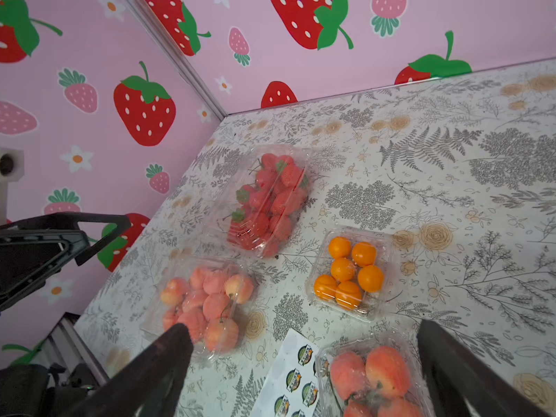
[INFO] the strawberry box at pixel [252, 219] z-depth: 401 mm
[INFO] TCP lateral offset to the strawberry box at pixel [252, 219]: left by 89 mm
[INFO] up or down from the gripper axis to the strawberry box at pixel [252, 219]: down
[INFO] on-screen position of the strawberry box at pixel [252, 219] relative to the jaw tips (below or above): above
